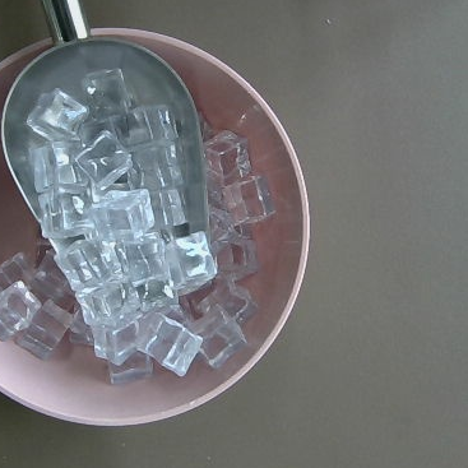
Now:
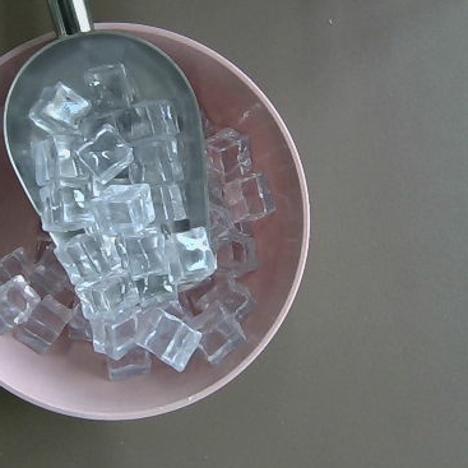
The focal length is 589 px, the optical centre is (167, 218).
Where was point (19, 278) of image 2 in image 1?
[20, 284]
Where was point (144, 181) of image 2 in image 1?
[143, 186]
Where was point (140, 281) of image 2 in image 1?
[141, 286]
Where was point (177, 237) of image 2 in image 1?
[177, 242]
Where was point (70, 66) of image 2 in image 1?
[68, 73]
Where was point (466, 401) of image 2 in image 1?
[467, 399]
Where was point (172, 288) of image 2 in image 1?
[173, 293]
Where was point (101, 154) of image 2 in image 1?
[99, 161]
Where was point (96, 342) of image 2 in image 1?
[97, 347]
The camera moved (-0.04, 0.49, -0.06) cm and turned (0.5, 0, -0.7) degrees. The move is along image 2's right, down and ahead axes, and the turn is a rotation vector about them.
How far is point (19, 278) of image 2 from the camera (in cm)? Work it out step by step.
Same point in image 1: (20, 284)
Lens distortion: small
Corrected for the turn = (20, 284) rotated by (-0.5, 0, 0.7) degrees = (19, 287)
Parallax in y = 287 − 278 = 9 px, too small to triangulate
Depth ≈ 33.5 cm
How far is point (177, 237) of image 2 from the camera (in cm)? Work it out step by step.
Same point in image 1: (177, 242)
Lens distortion: small
Corrected for the turn = (177, 242) rotated by (-0.5, 0, 0.7) degrees = (177, 247)
Parallax in y = 247 − 237 = 10 px
Pixels from centre = 247 − 218 = 29 px
Depth = (focal length × move down − pixels from centre × move ahead) ÷ parallax = (589 × 0.49 − 29 × (-0.06)) ÷ 10 = (288.61 − (-1.74)) ÷ 10 = 290.35 ÷ 10 = 29.0 cm
